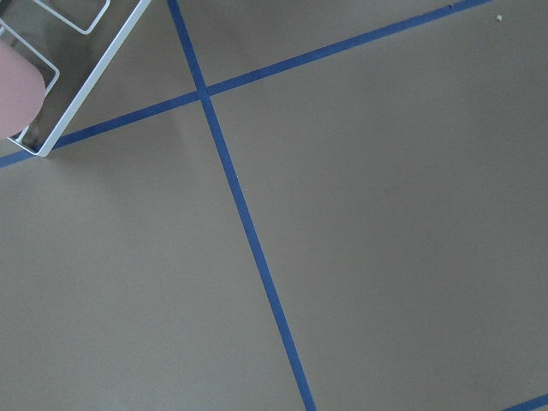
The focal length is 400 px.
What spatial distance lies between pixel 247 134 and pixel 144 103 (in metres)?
0.107

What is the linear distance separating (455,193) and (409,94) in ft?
0.358

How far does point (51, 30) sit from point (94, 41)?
44mm

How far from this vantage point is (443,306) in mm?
394

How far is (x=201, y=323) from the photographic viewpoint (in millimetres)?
391

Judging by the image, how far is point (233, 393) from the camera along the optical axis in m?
0.390

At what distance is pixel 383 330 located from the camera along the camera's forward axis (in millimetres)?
393

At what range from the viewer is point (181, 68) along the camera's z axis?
15.64 inches

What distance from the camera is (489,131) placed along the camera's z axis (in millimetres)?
399

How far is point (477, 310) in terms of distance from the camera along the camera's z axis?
39.4cm

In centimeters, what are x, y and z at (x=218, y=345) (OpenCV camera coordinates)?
(-5.5, 13.5, 39.1)

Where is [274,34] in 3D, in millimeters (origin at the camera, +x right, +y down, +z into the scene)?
(0, -174, 399)

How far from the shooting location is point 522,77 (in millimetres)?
400

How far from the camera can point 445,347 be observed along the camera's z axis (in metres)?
0.393

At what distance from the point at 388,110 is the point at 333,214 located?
4.65 inches

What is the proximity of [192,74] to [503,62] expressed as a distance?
31.3 cm

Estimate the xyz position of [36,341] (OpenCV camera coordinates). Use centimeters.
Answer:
(-23.3, 13.1, 38.9)

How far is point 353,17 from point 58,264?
38.2 cm
